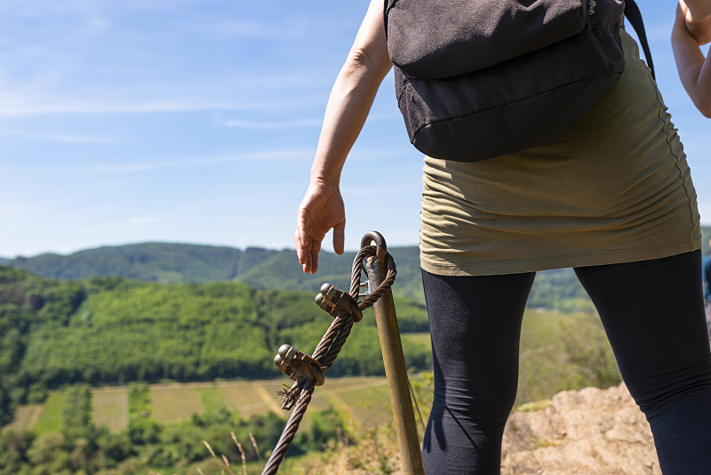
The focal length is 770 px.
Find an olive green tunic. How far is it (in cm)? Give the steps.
Pixel: (567, 195)
Opposite edges: (420, 243), (684, 157)
Size in the image = sqrt((684 - 420)^2 + (243 - 157)^2) = 278 px
Real size ≈ 40.7 cm
Depth = focal length * real size / size in the image = 770 * 40.7 / 278 = 112.7 cm
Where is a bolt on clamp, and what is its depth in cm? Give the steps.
Pixel: (298, 365)
Opposite edges: (277, 353), (324, 380)
Size in the image = sqrt((324 - 277)^2 + (380 - 353)^2) = 54 px
Real size ≈ 7.8 cm
Depth = focal length * real size / size in the image = 770 * 7.8 / 54 = 111.2 cm
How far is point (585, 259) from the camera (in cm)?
113.7
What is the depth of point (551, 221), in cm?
113.8
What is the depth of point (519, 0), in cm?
112.4
